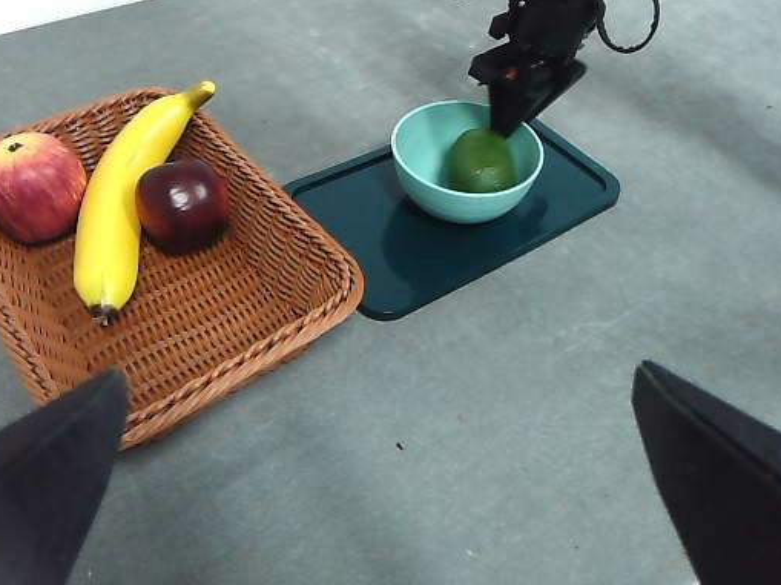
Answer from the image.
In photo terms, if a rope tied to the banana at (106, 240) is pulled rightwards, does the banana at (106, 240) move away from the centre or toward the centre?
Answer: Toward the centre.
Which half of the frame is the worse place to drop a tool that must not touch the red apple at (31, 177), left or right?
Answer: Left.
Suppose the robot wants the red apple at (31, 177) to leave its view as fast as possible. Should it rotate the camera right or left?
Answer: Right.
